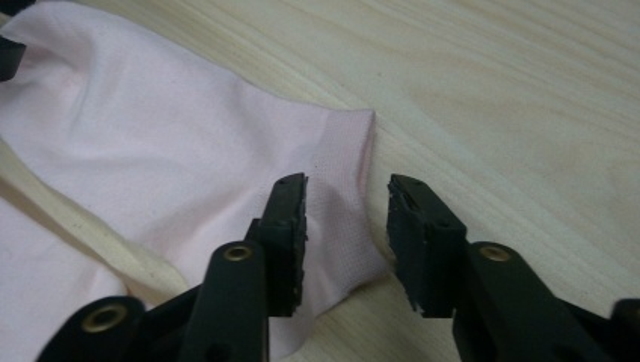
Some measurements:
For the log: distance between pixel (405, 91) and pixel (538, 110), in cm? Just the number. 5.0
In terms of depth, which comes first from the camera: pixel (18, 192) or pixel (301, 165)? pixel (301, 165)
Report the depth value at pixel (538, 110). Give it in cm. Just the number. 12.4
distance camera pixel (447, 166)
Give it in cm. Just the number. 12.1
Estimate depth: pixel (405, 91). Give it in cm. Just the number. 13.3
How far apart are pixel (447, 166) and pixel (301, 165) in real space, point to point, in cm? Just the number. 5.5
